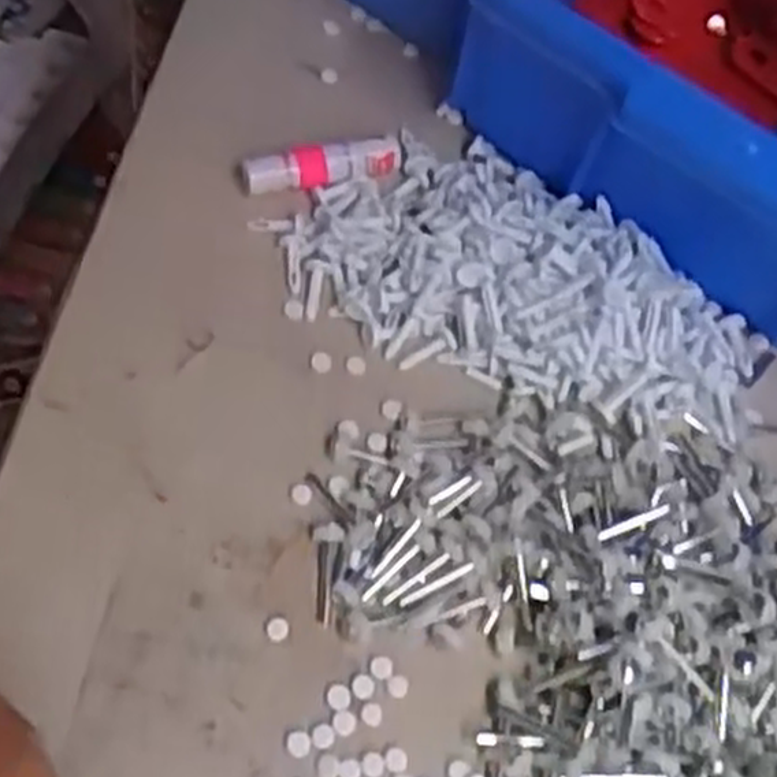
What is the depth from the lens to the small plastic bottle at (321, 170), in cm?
44.5
